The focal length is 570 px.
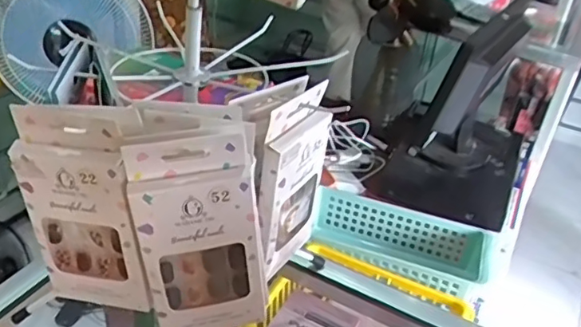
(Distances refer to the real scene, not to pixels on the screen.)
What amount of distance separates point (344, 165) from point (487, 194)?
11.38 inches

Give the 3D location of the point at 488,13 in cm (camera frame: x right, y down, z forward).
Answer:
(38.5, -29.2, 111.0)

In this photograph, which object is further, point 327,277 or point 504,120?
point 504,120

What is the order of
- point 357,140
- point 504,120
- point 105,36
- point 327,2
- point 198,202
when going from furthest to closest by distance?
point 327,2, point 105,36, point 504,120, point 357,140, point 198,202

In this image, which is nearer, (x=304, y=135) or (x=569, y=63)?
(x=304, y=135)

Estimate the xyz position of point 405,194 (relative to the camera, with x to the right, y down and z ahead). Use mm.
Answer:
(229, 61, 1137)

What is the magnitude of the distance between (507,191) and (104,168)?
966 millimetres

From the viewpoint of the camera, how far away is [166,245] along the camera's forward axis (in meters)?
0.331

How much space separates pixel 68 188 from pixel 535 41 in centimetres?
105.3

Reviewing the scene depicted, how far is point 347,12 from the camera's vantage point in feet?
7.632

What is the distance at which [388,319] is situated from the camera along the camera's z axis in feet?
1.779

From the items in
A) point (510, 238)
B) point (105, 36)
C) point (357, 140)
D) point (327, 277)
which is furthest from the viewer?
point (105, 36)

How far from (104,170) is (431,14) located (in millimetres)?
941

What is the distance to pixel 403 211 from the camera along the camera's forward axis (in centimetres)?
92.0

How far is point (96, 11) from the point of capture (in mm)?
1488

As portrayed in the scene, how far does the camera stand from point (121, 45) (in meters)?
1.578

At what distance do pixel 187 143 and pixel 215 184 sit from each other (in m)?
0.028

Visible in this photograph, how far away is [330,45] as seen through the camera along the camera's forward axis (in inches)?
112.57

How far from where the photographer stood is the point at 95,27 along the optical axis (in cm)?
146.0

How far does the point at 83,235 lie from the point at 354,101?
100.7 cm

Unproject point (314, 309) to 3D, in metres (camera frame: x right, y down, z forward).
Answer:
(0.024, 0.148, 0.581)

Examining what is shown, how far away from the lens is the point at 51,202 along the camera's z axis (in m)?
0.341

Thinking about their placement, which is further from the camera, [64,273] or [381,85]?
[381,85]
